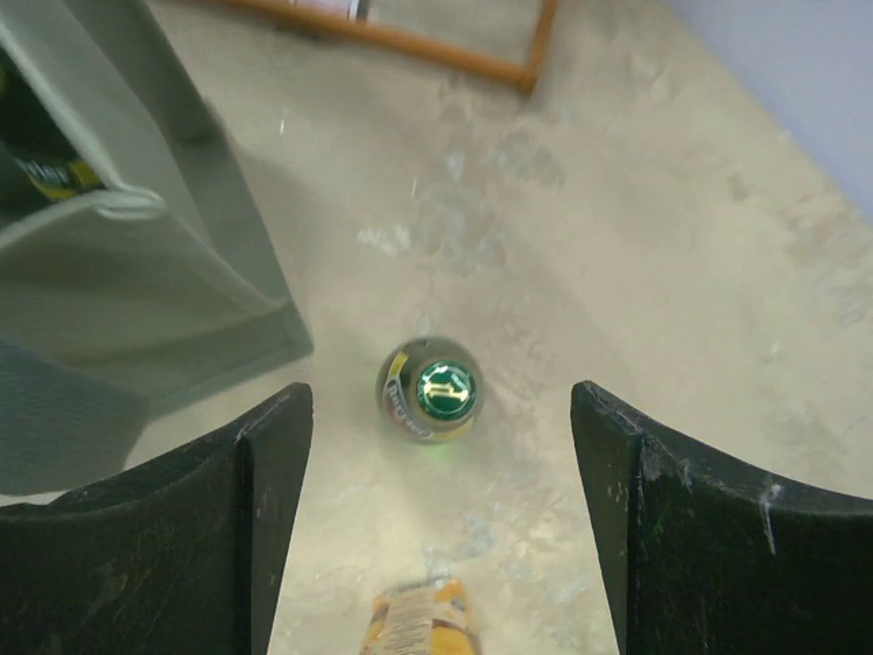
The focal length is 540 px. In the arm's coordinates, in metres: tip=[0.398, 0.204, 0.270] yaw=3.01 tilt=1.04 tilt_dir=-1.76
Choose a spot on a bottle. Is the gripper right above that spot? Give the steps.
Bottle: at (428, 382)
Where the gripper would land: (428, 397)
Gap right in the picture: about 0.000 m
Gap up in the picture: about 0.006 m
Picture right, in the arm's axes = (cos(yaw), sin(yaw)) = (cos(3.01), sin(3.01)) = (-0.991, 0.131)
Picture up, in the arm's axes = (-sin(yaw), cos(yaw)) = (-0.131, -0.991)
Move = gap right * picture right + gap up * picture up = 0.000 * (-0.991, 0.131) + 0.006 * (-0.131, -0.991) = (-0.001, -0.006) m
Target = tip + move = (0.398, 0.204) + (-0.001, -0.006) = (0.397, 0.198) m
Distance to move = sqrt((-0.001)^2 + (-0.006)^2) = 0.006 m
Lined up (within 0.02 m)? 0.006 < 0.02, so yes
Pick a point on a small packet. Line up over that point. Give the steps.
Small packet: at (419, 620)
Where the gripper would land: (428, 397)
Gap right in the picture: about 0.000 m
Gap up in the picture: about -0.127 m
Picture right, in the arm's axes = (cos(yaw), sin(yaw)) = (cos(3.01), sin(3.01)) = (-0.991, 0.131)
Picture up, in the arm's axes = (-sin(yaw), cos(yaw)) = (-0.131, -0.991)
Move = gap right * picture right + gap up * picture up = 0.000 * (-0.991, 0.131) + (-0.127) * (-0.131, -0.991) = (0.017, 0.126) m
Target = tip + move = (0.398, 0.204) + (0.017, 0.126) = (0.415, 0.330) m
Distance to move = sqrt(0.017^2 + 0.126^2) = 0.127 m
Lined up to begin with (within 0.02 m)? 0.127 >= 0.02, so no
